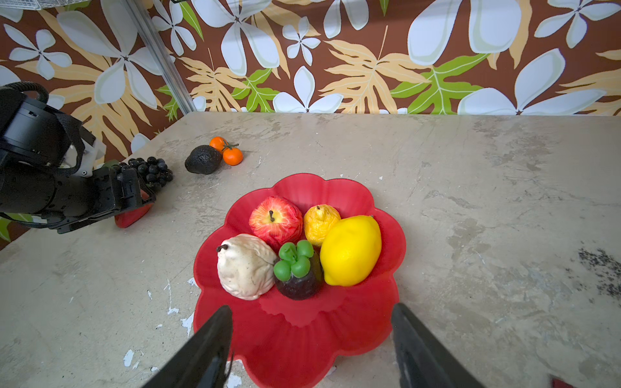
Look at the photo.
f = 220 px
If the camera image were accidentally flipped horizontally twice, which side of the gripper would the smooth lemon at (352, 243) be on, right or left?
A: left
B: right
B
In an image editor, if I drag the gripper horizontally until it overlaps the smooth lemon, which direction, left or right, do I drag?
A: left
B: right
B
